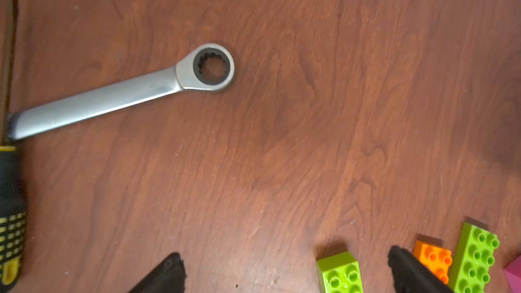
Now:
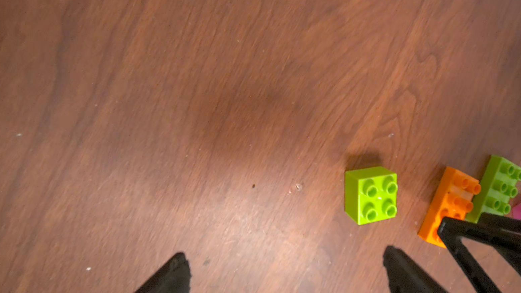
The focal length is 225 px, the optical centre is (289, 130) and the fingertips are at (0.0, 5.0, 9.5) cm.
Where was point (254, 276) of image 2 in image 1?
out of view
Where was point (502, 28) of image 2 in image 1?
[441, 111]
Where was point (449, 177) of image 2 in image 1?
[418, 251]
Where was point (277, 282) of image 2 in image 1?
out of view
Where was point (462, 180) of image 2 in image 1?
[431, 253]
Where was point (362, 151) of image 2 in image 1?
[329, 240]
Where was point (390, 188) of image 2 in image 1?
[352, 277]
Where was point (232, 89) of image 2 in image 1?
[212, 211]
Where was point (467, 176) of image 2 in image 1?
[437, 248]
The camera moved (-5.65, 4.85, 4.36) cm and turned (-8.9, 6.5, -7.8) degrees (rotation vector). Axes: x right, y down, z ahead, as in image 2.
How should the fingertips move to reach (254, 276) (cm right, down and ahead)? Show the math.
Match in image 1: out of view, so can't triangulate
Depth by eye ≈ 16.6 cm
Right of the camera ≈ -2.6 cm
Down from the camera ≈ 10.1 cm
Offset = (right, down, depth) - fingertips = (-2.6, 10.1, 16.6) - (0.0, 5.0, 9.5) = (-2.6, 5.1, 7.1) cm
If I closed now, would that point be between the fingertips? no
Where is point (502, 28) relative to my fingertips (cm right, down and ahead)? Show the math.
Match in image 1: (441, 111)
Lens distortion: small
With the camera's turn undone = (441, 111) rotated by (8.9, -6.5, 7.8) degrees = (412, 96)
Disparity in x = 412 - 502 = -90 px
Pixels from centre = 412 - 289 = 123 px
Depth = (focal length · move right - pixels from centre · move ahead) / disparity = (225 · (-5.65) - 123 · 4.36) / (-90) = (-1271.25 - 536.28) / (-90) = -1807.53 / (-90) = 20.1 cm
Right of the camera ≈ 19.1 cm
Down from the camera ≈ -8.5 cm
Offset = (right, down, depth) - fingertips = (19.1, -8.5, 20.1) - (0.0, 5.0, 9.5) = (19.1, -13.5, 10.6) cm
If I closed now, would that point be between the fingertips? no
